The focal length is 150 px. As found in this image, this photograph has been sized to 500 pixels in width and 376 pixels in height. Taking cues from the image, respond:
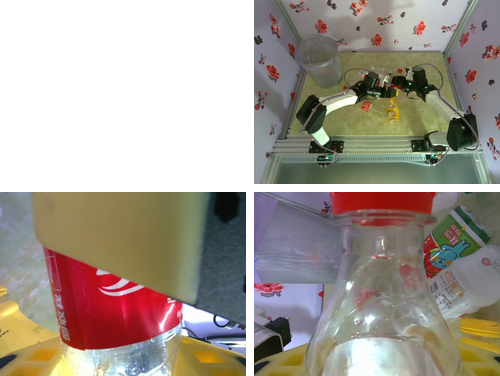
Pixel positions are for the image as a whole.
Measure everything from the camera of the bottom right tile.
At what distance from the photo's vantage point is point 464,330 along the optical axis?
185 mm

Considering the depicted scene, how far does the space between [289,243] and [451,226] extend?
0.36 meters

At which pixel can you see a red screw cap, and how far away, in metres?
(382, 202), 0.049 metres

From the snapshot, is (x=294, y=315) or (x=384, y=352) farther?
(x=294, y=315)

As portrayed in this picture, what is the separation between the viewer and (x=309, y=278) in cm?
45.1

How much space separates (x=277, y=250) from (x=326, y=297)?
35.9 centimetres

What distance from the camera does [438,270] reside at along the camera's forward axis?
0.699ft

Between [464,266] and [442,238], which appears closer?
[464,266]

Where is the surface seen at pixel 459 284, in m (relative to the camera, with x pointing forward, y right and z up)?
(0.168, 0.093, 0.000)

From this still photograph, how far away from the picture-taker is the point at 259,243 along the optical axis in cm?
33.0

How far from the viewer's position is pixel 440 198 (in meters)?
0.26

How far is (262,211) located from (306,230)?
9.8 cm

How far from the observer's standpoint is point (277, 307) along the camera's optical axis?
0.66m

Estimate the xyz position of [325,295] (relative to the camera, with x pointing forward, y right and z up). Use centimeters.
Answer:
(69.4, -24.4, -5.3)

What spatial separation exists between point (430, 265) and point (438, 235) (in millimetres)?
42

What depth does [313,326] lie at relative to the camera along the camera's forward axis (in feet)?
2.46

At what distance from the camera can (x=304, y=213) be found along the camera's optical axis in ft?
1.37

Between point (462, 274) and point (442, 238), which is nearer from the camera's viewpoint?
point (462, 274)
